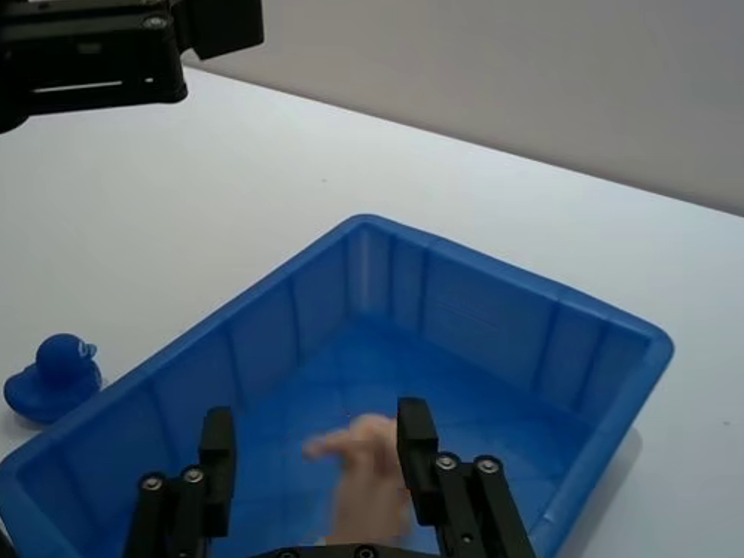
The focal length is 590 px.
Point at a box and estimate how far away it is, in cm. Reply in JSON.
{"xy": [273, 319], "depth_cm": 31.6}
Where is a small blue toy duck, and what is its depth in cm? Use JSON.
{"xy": [52, 375], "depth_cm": 32.6}
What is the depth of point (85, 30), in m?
0.13
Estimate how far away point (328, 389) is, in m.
0.34
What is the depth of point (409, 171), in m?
0.53
